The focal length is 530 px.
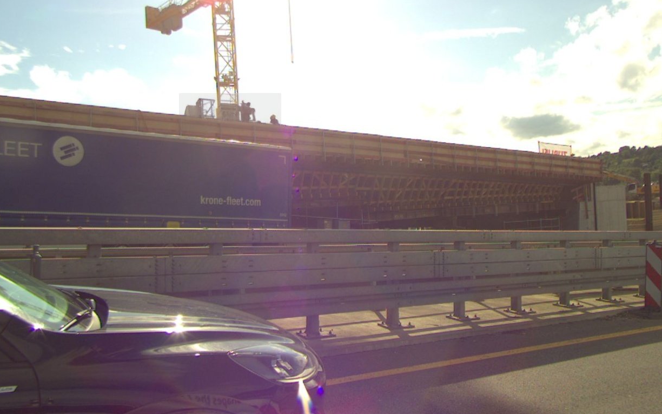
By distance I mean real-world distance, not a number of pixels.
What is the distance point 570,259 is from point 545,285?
0.81 m

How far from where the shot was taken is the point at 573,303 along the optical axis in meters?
9.40

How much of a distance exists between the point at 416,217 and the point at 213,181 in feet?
75.3

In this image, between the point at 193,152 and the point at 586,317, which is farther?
the point at 193,152

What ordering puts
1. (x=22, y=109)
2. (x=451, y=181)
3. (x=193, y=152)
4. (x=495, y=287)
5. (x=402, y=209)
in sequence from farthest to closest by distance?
(x=451, y=181), (x=402, y=209), (x=22, y=109), (x=193, y=152), (x=495, y=287)

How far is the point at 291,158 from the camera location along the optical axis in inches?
730

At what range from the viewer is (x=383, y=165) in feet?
97.2

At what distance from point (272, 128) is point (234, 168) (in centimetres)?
775

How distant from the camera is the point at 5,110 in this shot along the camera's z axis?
1840 centimetres

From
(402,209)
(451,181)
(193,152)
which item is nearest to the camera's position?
(193,152)

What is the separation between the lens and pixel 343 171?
1247 inches

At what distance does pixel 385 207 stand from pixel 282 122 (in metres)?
13.2

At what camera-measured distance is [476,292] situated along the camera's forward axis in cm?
822

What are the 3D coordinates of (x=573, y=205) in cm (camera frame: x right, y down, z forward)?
(1741, -6, 3964)

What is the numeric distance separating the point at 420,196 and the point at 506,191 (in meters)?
7.83

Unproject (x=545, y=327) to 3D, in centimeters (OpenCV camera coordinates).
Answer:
(302, 164, 769)

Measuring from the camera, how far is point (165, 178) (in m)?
15.9

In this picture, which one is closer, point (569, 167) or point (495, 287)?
point (495, 287)

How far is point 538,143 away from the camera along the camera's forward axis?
36.1 metres

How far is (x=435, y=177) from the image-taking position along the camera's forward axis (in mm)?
35272

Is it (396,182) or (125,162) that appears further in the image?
(396,182)

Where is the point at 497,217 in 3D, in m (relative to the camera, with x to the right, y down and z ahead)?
(13.90, 0.85, 45.62)

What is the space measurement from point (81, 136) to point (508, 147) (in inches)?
1051
